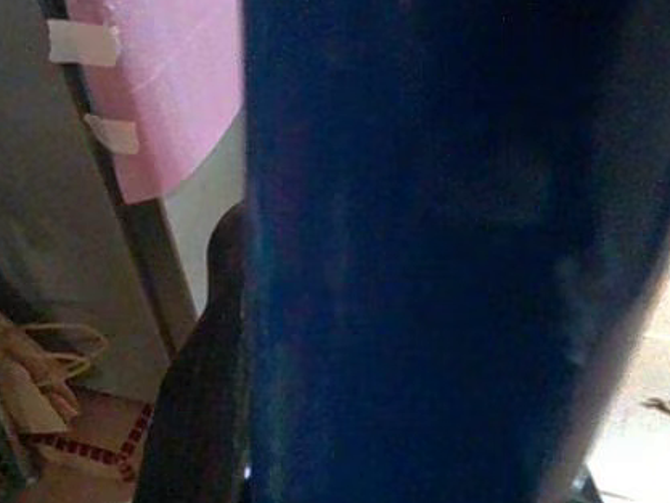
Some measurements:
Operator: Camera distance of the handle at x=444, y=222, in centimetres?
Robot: 5.0 centimetres
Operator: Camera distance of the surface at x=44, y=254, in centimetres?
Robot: 75.1 centimetres
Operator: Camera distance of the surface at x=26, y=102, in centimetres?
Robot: 58.7 centimetres
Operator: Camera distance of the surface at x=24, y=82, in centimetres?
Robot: 57.0 centimetres
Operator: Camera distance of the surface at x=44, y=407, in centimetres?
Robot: 83.0 centimetres
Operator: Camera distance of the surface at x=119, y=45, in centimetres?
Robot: 52.6 centimetres
